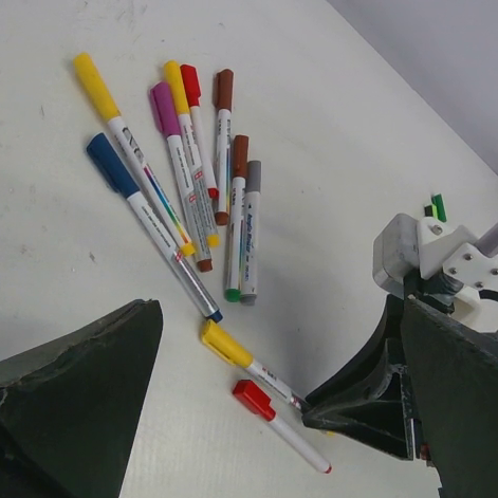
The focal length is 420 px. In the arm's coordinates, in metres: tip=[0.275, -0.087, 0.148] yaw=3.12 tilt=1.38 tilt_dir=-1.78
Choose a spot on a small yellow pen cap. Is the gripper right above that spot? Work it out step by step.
Small yellow pen cap: at (170, 69)
Spot straight below the gripper: (122, 356)
Gap right in the image ≈ -0.007 m (measured in the arm's xy plane; from this camera angle, the point appears right of the landing spot)
Gap up in the image ≈ 0.208 m
Image right, in the arm's axes = (cos(yaw), sin(yaw)) = (cos(3.12), sin(3.12)) = (-1.000, 0.022)
Image up, in the arm's axes = (-sin(yaw), cos(yaw)) = (-0.022, -1.000)
Move = gap right × image right + gap up × image up = -0.007 × (-1.000, 0.022) + 0.208 × (-0.022, -1.000) = (0.002, -0.208) m
New position = tip + move = (0.275, -0.087) + (0.002, -0.208) = (0.277, -0.295) m
Distance to move = √(0.002² + (-0.208)²) = 0.208 m
Lined up (within 0.02 m)? 0.208 ≥ 0.02, so no
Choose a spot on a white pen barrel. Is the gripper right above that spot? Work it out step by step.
White pen barrel: at (318, 462)
Spot straight below the gripper: (122, 356)
Gap right in the image ≈ 0.161 m
Gap up in the image ≈ -0.057 m
Image right, in the arm's axes = (cos(yaw), sin(yaw)) = (cos(3.12), sin(3.12)) = (-1.000, 0.022)
Image up, in the arm's axes = (-sin(yaw), cos(yaw)) = (-0.022, -1.000)
Move = gap right × image right + gap up × image up = 0.161 × (-1.000, 0.022) + (-0.057) × (-0.022, -1.000) = (-0.160, 0.061) m
New position = tip + move = (0.275, -0.087) + (-0.160, 0.061) = (0.115, -0.026) m
Distance to move = √((-0.160)² + 0.061²) = 0.171 m
Lined up (within 0.02 m)? 0.171 ≥ 0.02, so no
